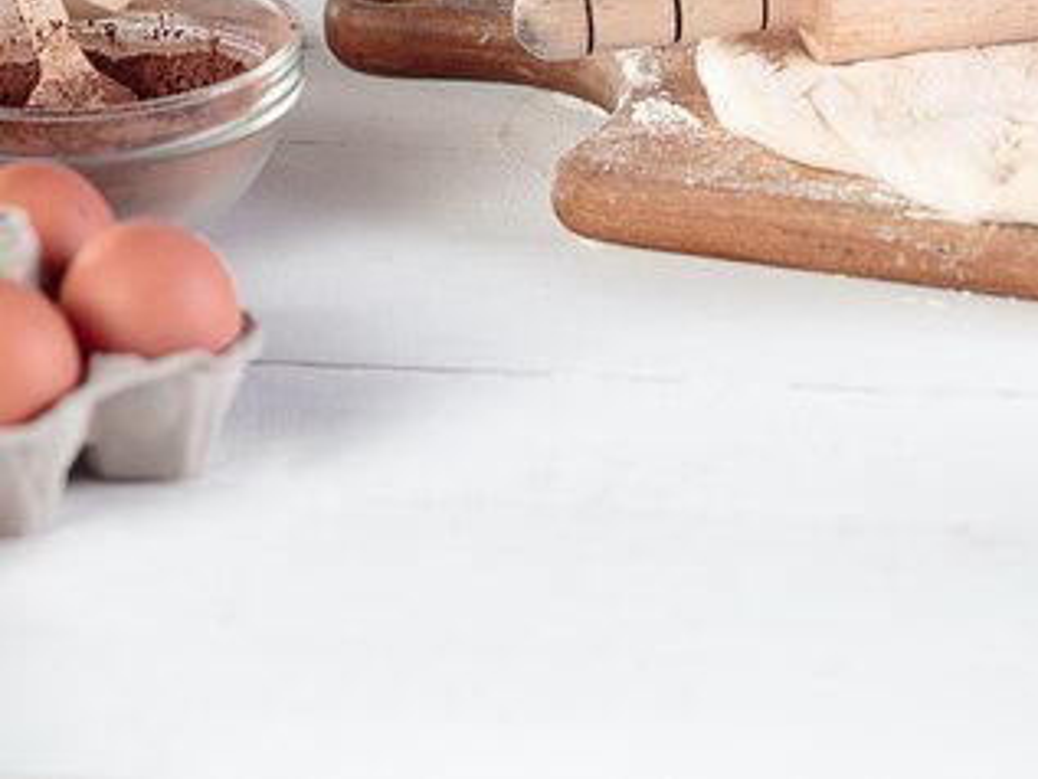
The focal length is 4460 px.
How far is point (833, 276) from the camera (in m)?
1.327
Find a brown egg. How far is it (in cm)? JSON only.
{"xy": [152, 292], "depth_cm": 117.2}
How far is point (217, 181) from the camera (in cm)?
132.6
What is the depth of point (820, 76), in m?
1.372
